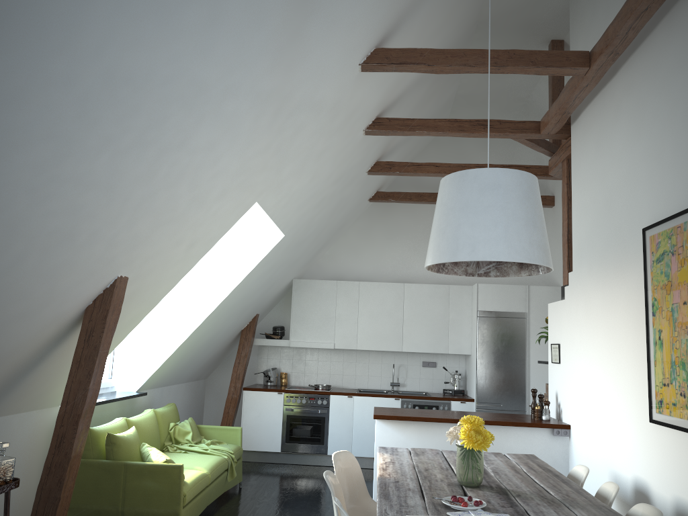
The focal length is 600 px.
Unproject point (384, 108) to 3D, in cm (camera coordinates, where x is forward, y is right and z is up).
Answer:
(559, 38, 140)

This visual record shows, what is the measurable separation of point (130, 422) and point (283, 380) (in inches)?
130

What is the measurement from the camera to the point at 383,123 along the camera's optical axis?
555 centimetres

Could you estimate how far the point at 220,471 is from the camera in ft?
17.2

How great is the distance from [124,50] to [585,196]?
3880 mm

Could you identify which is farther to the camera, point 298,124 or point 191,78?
point 298,124

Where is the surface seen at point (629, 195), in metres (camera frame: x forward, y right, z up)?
(4.03, 1.93, 0.42)

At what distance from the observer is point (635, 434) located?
3.80 metres

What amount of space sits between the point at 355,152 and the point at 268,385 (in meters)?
3.72

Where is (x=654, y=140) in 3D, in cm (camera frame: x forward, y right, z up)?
(369, 192, 73)

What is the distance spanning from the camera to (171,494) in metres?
4.22

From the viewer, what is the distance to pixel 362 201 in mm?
7944

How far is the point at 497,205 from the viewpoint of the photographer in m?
3.07

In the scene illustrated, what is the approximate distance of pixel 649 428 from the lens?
3.62 m

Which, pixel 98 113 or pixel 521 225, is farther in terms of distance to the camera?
pixel 521 225

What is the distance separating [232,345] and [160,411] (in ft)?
7.71

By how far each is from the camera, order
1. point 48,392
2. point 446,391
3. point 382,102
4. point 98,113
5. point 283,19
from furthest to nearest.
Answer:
point 446,391 > point 382,102 > point 48,392 > point 283,19 > point 98,113

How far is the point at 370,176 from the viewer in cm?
723

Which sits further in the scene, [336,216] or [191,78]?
[336,216]

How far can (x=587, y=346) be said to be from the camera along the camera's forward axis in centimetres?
474

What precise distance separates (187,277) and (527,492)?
4047 mm

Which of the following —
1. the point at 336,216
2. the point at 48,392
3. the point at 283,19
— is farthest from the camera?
the point at 336,216

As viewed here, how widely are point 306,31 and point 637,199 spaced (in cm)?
238
